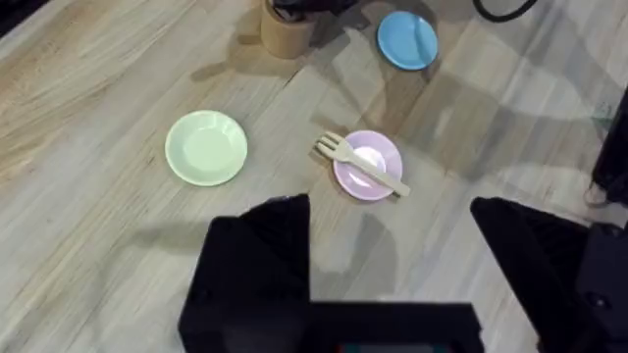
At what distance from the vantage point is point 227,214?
358 millimetres

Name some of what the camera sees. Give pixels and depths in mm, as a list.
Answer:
- pink plate (357, 182): 388 mm
- tan wooden container (285, 35): 370 mm
- wooden fork (362, 164): 382 mm

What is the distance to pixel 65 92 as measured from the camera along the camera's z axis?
1.158 ft

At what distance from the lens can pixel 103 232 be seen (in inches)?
13.10

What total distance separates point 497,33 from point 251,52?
335 mm

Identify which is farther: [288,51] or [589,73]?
[589,73]

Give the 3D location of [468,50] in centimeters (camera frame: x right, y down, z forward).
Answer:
(20.7, -17.0, 46.9)

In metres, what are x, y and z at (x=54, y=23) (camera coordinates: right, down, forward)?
(-0.263, -0.161, 0.366)

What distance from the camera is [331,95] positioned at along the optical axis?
412 mm

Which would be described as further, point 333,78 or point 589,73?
point 589,73

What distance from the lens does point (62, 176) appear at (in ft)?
1.102

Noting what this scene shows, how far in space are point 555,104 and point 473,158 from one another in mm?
159

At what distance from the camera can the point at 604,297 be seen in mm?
101

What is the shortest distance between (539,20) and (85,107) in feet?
1.936

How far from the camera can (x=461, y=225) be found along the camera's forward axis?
410 mm

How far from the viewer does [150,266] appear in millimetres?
334

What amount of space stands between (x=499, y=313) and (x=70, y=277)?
17.15 inches
